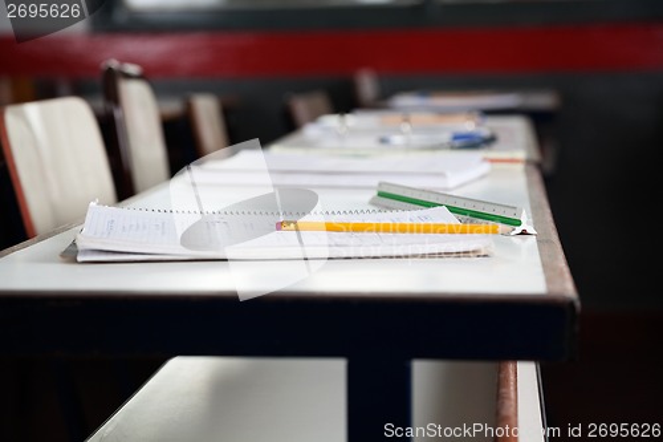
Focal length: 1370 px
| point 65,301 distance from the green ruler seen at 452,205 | 14.1 in |
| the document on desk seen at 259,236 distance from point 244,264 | 1.8 in |
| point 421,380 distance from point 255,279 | 11.7 in |
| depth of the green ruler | 46.4 in |
